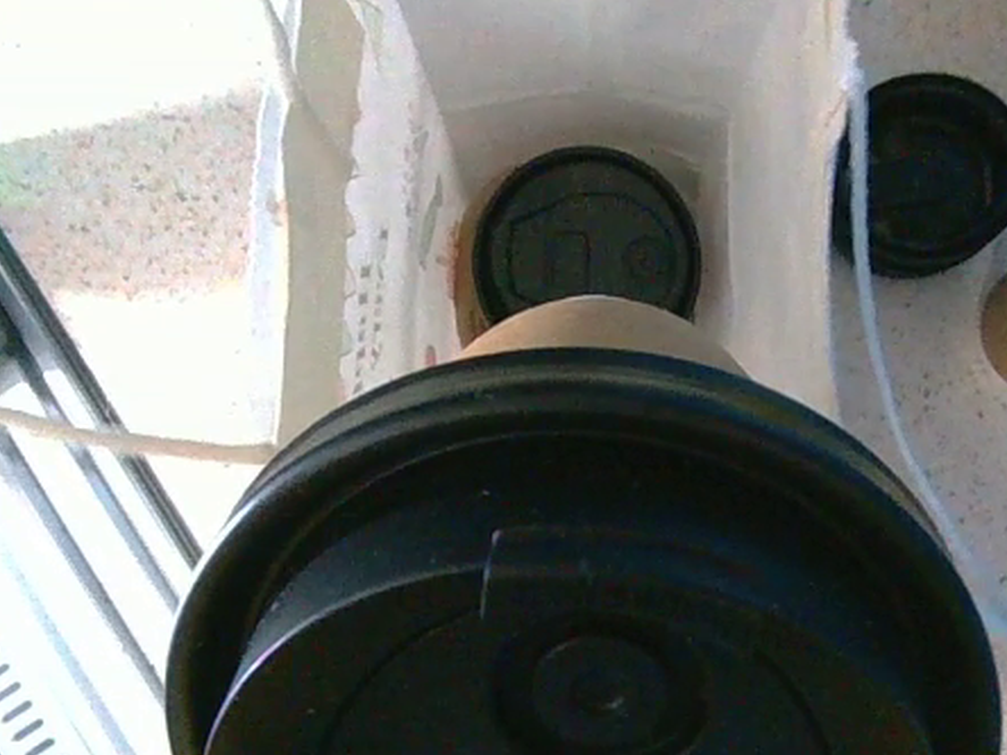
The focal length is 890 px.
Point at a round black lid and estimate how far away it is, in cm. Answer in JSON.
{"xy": [577, 676], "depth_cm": 7.6}
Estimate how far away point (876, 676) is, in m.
0.07
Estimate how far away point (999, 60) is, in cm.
44.5
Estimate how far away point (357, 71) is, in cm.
23.1
